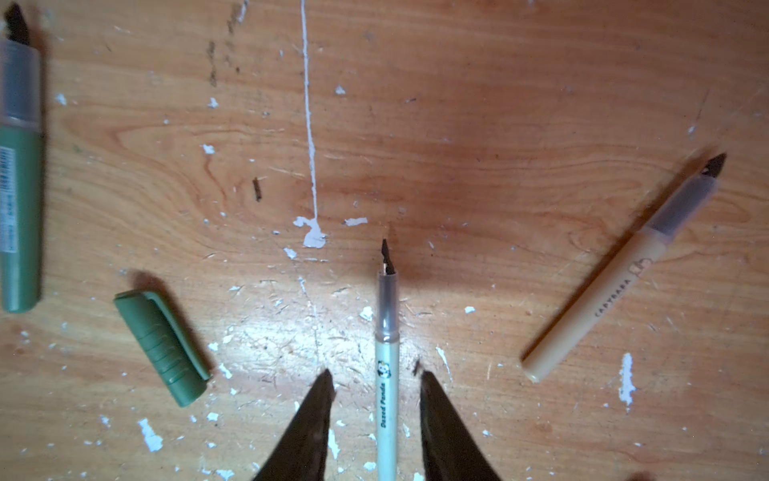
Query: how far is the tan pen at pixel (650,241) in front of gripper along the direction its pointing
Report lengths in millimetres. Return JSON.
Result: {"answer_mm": 40}
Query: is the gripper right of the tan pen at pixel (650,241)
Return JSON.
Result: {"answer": false}
